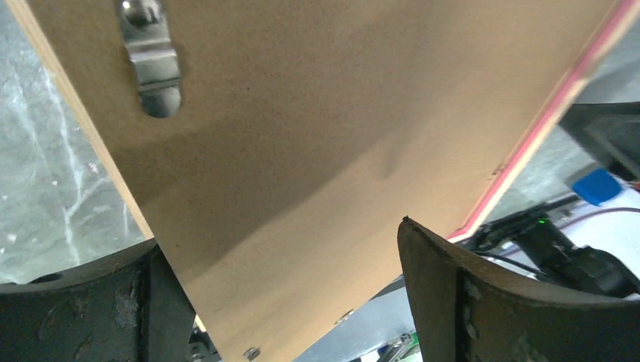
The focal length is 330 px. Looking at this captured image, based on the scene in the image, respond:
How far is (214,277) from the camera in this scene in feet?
0.430

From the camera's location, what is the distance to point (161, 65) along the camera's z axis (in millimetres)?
65

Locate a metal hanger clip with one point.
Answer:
(151, 56)

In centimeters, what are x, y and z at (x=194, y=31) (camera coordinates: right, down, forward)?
(-2.5, -3.0, 6.5)

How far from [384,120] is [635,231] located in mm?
796

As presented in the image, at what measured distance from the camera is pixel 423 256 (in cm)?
11.2

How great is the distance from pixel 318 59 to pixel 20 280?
0.241m

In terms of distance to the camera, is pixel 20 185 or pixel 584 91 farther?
pixel 584 91

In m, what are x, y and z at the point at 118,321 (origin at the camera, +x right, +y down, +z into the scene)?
(-0.048, 0.033, 0.078)

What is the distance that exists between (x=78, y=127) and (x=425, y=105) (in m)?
0.161

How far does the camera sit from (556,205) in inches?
20.50

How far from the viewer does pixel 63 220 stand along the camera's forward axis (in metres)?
0.185

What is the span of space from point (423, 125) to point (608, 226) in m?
0.781

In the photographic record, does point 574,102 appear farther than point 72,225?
Yes

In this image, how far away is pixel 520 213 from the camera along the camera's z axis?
1.616 ft

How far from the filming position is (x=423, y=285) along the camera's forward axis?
112 millimetres

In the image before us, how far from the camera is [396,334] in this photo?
84.2cm

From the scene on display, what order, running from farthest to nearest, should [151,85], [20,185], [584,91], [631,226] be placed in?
[631,226], [584,91], [20,185], [151,85]
